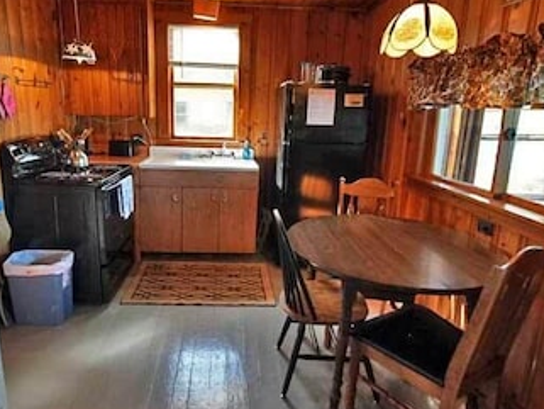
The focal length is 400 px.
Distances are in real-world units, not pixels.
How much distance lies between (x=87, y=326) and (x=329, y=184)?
229 cm

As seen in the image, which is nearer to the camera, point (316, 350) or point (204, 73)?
point (316, 350)

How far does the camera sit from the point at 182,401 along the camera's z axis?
6.53 ft

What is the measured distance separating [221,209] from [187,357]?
5.14 ft

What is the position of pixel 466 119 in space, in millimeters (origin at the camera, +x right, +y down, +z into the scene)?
(1240, -555, 2679)

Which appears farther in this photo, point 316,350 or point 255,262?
point 255,262

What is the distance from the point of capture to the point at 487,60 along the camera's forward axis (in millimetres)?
2219

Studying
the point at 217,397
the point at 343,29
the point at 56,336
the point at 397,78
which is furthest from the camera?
the point at 343,29

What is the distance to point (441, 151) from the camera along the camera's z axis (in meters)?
2.92

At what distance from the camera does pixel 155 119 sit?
4082 mm

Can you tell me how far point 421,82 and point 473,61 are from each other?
563mm

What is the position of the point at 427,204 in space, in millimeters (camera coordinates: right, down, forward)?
(1081, -7, 2924)

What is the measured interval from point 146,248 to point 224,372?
1.77 m

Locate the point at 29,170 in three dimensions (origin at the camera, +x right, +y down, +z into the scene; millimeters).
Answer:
(-1812, -255, 2783)

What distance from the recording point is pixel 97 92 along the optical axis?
3650 millimetres

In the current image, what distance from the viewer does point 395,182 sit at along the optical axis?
344 cm

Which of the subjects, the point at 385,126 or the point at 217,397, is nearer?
the point at 217,397

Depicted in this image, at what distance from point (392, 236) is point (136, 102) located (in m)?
2.72

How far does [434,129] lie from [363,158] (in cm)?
83

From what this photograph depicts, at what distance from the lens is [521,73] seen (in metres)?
1.97

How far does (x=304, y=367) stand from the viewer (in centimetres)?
235

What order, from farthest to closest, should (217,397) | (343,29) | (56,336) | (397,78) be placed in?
(343,29)
(397,78)
(56,336)
(217,397)

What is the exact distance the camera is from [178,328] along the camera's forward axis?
2629mm
